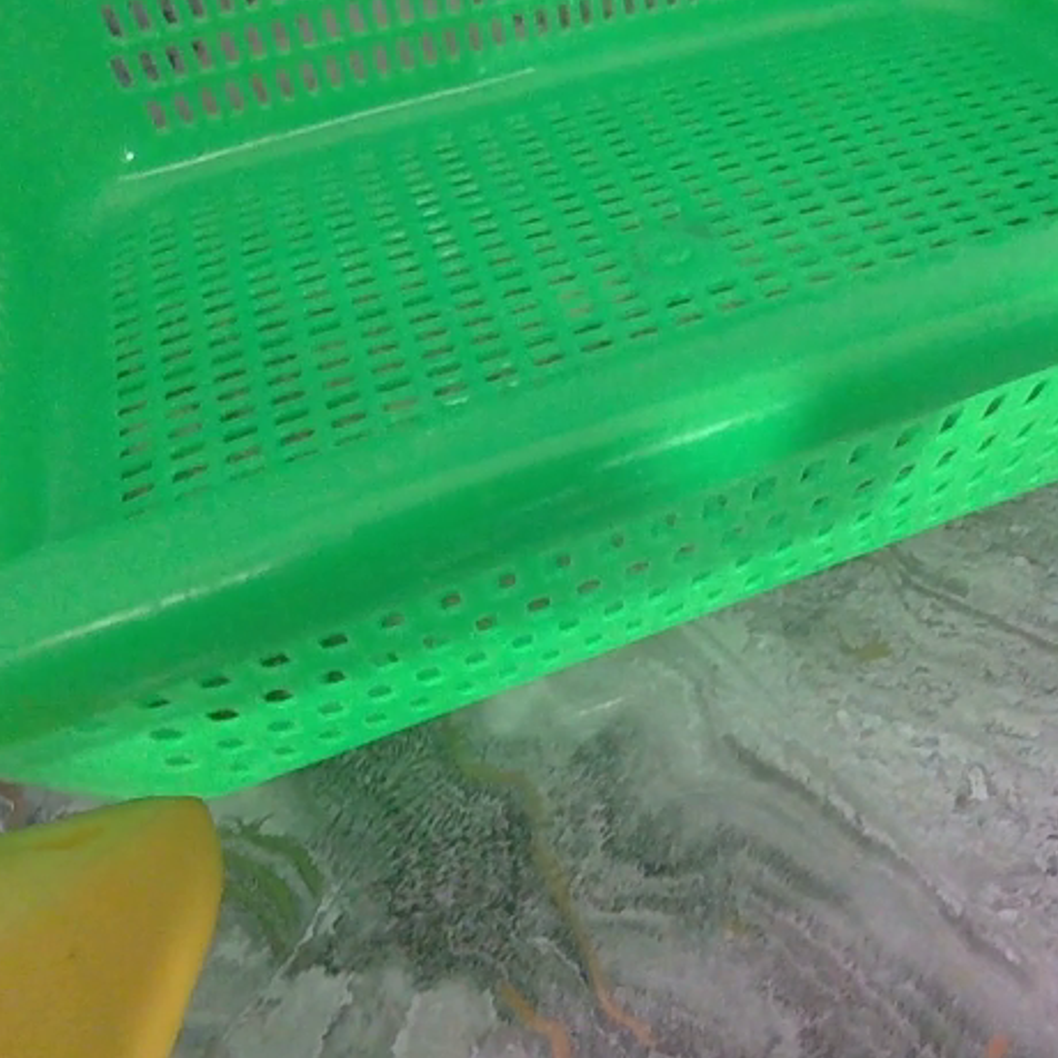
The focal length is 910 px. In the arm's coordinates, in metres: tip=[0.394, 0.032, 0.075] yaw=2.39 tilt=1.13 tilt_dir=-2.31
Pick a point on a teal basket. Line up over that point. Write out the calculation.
Teal basket: at (405, 332)
Going straight down, the gripper lands at: (678, 977)
Offset right in the image ≈ -0.065 m
Offset up in the image ≈ 0.139 m
Image right, in the arm's axes = (cos(yaw), sin(yaw)) = (cos(2.39), sin(2.39)) = (-0.731, 0.683)
Image up, in the arm's axes = (-sin(yaw), cos(yaw)) = (-0.683, -0.731)
Move = offset right · image right + offset up · image up = -0.065 · (-0.731, 0.683) + 0.139 · (-0.683, -0.731) = (-0.047, -0.146) m
Goal = tip + move = (0.394, 0.032) + (-0.047, -0.146) = (0.347, -0.114) m
Distance to move = √((-0.047)² + (-0.146)²) = 0.153 m
Already lined up (within 0.02 m)? 0.153 ≥ 0.02, so no
